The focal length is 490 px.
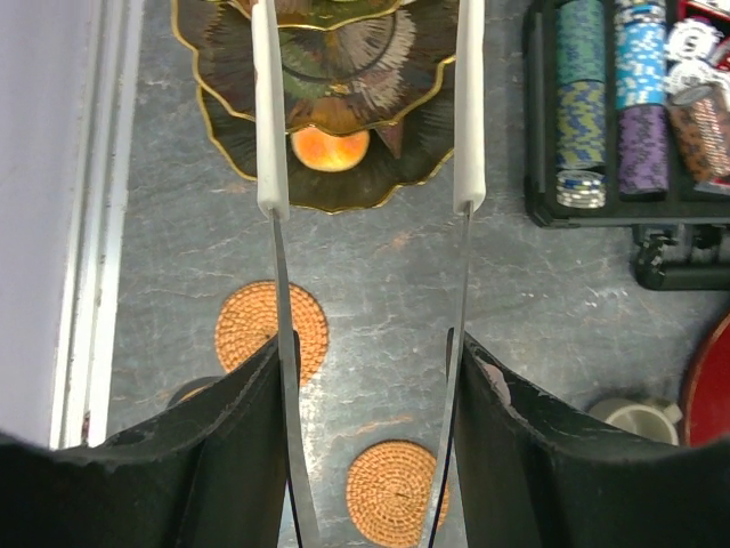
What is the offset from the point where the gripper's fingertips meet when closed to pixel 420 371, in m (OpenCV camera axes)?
(0.050, 0.073, 0.317)

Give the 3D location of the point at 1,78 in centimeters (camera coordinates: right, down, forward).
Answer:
(-29.9, -16.1, 41.2)

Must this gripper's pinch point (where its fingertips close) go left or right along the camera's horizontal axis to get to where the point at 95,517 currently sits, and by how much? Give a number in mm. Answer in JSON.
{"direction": "left", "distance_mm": 27}

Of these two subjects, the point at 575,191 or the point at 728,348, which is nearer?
the point at 575,191

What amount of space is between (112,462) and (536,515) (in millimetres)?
49

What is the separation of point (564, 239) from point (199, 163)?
1.168ft

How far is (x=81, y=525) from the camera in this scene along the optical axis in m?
0.043

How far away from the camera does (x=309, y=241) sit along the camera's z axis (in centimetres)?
47.2

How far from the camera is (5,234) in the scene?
0.433 metres

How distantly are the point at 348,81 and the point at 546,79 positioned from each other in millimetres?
184

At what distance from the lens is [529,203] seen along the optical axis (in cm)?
44.0

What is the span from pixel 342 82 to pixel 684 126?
0.275 meters

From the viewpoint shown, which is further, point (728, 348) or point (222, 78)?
point (728, 348)

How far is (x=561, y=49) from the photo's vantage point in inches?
16.09

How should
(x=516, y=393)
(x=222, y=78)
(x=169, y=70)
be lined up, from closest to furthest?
1. (x=516, y=393)
2. (x=222, y=78)
3. (x=169, y=70)

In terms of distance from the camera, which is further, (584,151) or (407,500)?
(407,500)

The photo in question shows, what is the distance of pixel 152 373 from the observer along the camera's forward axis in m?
0.475

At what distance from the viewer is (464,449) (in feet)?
0.363

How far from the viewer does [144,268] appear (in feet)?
1.566

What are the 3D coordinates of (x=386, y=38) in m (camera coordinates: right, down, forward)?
(0.015, -0.166, 0.347)

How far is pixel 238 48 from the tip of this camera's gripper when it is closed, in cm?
27.1

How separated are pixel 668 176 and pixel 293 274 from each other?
1.122 ft

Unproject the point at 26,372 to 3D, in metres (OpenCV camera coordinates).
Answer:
(-0.323, 0.094, 0.475)

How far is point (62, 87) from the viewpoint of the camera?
18.94 inches

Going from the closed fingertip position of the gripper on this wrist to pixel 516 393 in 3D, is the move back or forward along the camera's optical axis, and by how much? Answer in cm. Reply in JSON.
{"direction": "back", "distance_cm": 5.7}

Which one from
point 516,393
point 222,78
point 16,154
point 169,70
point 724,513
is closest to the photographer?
point 724,513

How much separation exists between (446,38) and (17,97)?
36.7 cm
